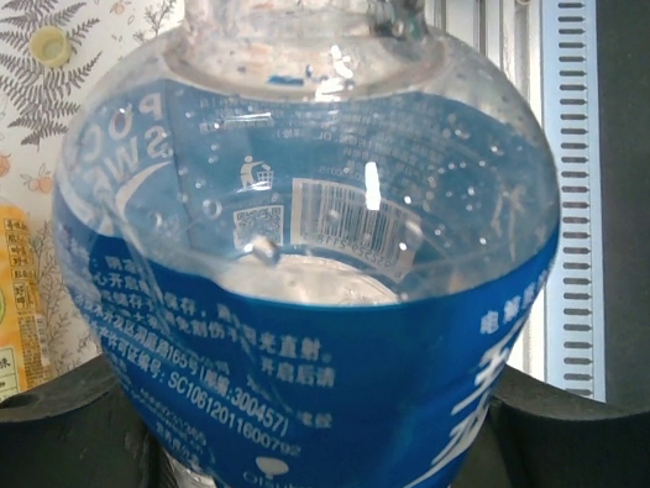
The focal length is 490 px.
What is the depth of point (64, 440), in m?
0.06
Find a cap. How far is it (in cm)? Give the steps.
Location: (50, 46)
Edges: (37, 59), (63, 33)
Size in pixels = sqrt((63 - 37)^2 + (59 - 33)^2) = 37 px
True size: about 3.1 cm
Distance = focal length * true size / size in pixels = 490 * 3.1 / 37 = 41.1 cm
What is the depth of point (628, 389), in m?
0.33
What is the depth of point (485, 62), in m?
0.36
